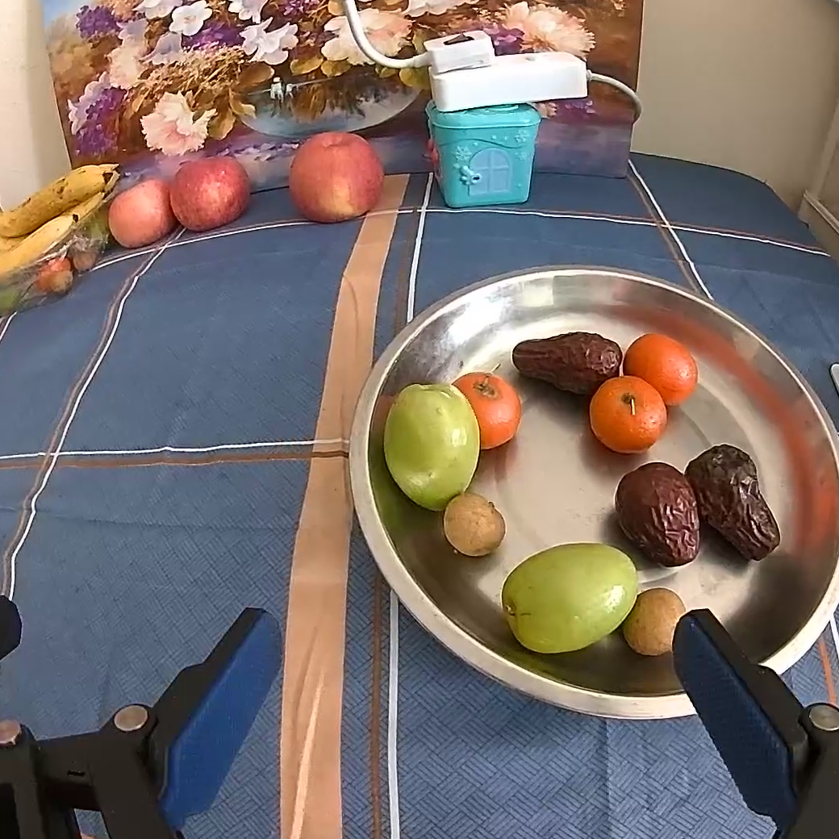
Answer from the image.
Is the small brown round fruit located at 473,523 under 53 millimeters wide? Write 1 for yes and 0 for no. 1
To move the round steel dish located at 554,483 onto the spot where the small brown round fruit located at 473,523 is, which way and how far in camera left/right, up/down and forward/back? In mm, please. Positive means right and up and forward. -37, -15, -35
